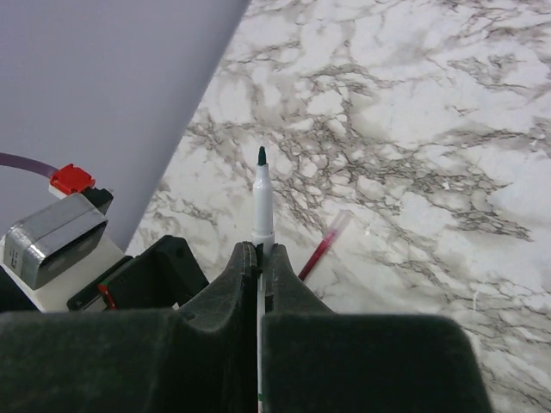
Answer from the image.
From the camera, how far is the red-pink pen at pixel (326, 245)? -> ~42 cm
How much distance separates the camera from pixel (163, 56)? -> ~60 cm
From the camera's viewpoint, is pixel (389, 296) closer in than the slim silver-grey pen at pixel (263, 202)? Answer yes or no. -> no
